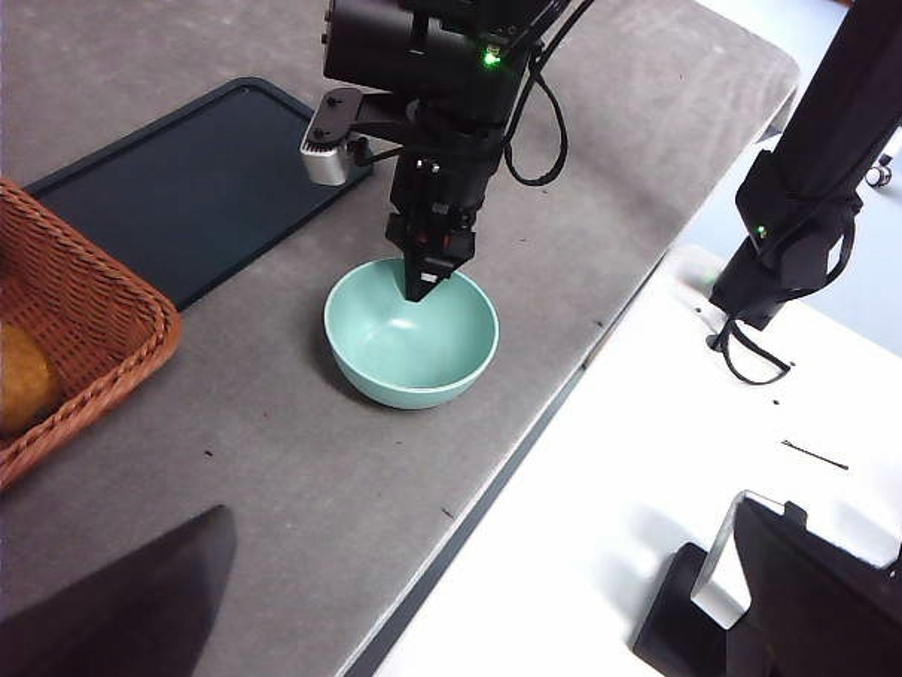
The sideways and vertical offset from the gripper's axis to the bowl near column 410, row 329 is 2.4 inches left and 3.5 inches down.
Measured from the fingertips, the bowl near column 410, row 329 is 15.8 inches away.
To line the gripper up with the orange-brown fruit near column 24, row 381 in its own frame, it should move 10.3 inches left and 3.0 inches down.
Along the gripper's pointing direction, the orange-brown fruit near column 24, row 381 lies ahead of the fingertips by 9.8 inches.
